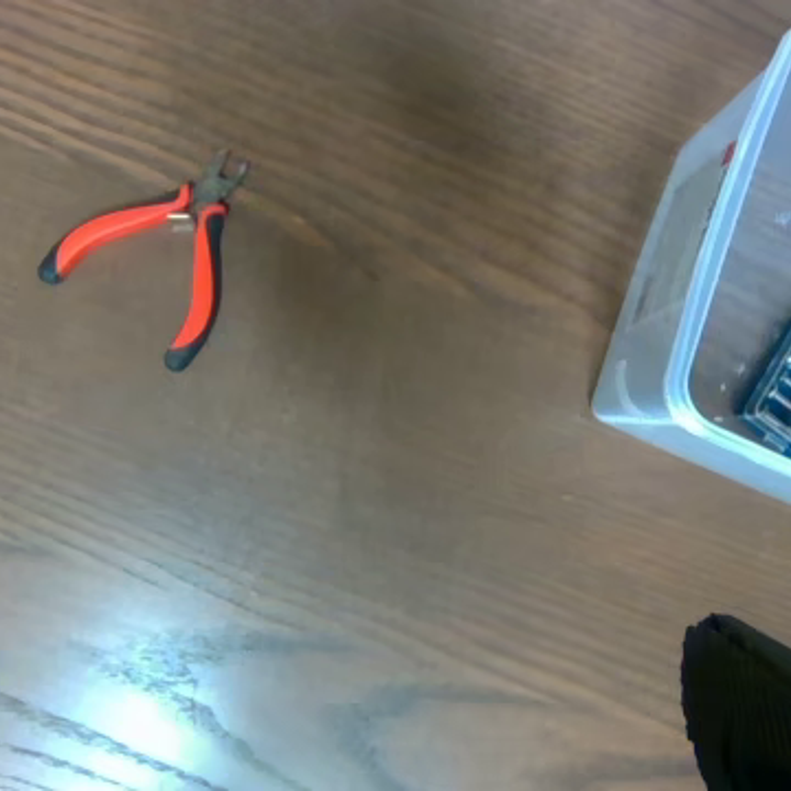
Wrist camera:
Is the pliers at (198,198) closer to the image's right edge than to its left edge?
no
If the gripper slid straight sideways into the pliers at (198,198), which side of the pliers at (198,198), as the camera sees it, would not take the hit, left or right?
left
